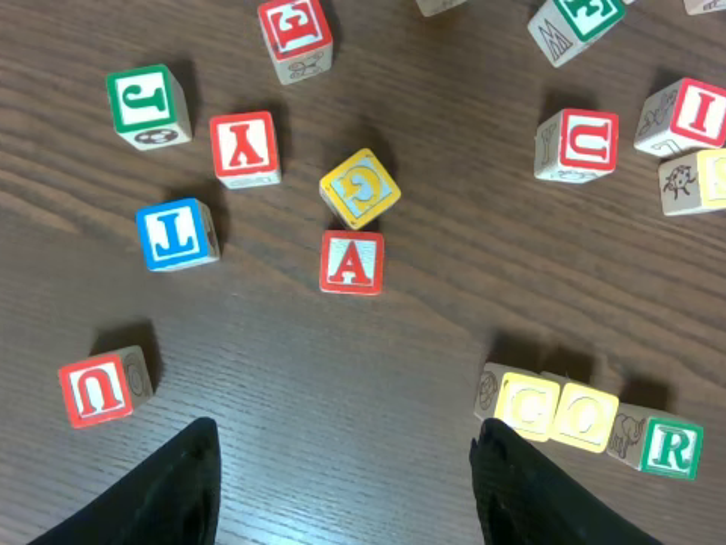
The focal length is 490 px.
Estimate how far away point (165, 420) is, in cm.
26.4
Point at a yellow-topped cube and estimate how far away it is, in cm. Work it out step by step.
Position in the image: (359, 188)
Endpoints: (340, 165), (378, 216)
Apparent size = sqrt((378 - 340)^2 + (216 - 165)^2) = 64 px
Physical size: about 3.1 cm
Depth = focal length * physical size / apparent size = 490 * 3.1 / 64 = 23.7 cm
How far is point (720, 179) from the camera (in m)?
0.250
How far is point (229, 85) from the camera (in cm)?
26.9
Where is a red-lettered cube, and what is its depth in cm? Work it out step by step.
Position in the image: (244, 135)
Endpoints: (214, 154), (275, 146)
Apparent size = sqrt((275 - 214)^2 + (154 - 146)^2) = 62 px
Physical size: about 3.0 cm
Depth = focal length * physical size / apparent size = 490 * 3.0 / 62 = 23.7 cm
